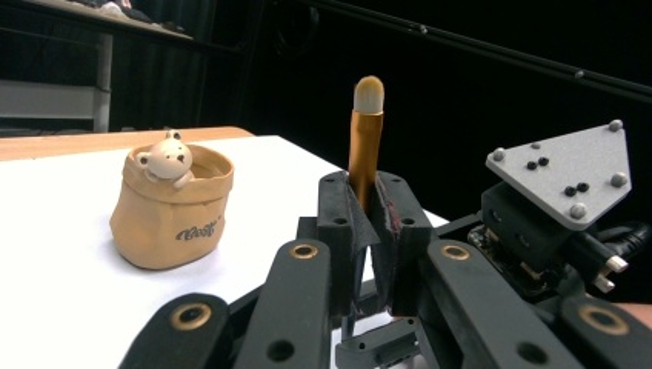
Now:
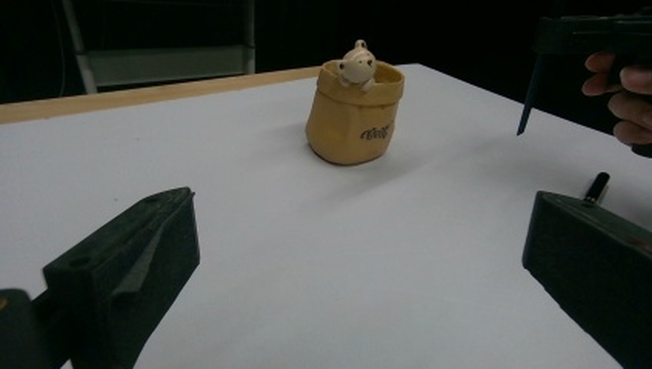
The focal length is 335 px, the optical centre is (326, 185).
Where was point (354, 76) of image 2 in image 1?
[162, 171]
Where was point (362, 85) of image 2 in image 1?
[173, 181]
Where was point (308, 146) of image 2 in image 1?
[113, 245]
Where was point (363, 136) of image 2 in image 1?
[180, 236]
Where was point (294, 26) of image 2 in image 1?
[162, 77]
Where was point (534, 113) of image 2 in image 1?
hidden
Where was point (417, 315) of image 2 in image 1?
out of view
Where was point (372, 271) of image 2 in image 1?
out of view
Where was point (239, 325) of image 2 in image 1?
out of view
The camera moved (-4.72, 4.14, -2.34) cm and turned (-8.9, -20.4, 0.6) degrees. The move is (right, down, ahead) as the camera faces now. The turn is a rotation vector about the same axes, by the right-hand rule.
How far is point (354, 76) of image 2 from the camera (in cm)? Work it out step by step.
In image 1: (162, 171)
Lens distortion: small
With the camera's turn undone = (162, 171) rotated by (8.9, 20.4, -0.6) degrees = (291, 123)
Shift in x = 291 − 354 = -63 px
Pixels from centre = 291 − 326 = -35 px
Depth = (focal length × move right − pixels from centre × move ahead) / shift = (335 × (-4.72) − (-35) × (-2.34)) / (-63) = (-1581.2 − 81.9) / (-63) = -1663.1 / (-63) = 26.4 cm
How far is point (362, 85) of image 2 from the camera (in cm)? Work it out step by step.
In image 1: (173, 181)
Lens distortion: small
With the camera's turn undone = (173, 181) rotated by (8.9, 20.4, -0.6) degrees = (301, 131)
Shift in x = 301 − 362 = -61 px
Pixels from centre = 301 − 326 = -25 px
Depth = (focal length × move right − pixels from centre × move ahead) / shift = (335 × (-4.72) − (-25) × (-2.34)) / (-61) = (-1581.2 − 58.5) / (-61) = -1639.7 / (-61) = 26.9 cm
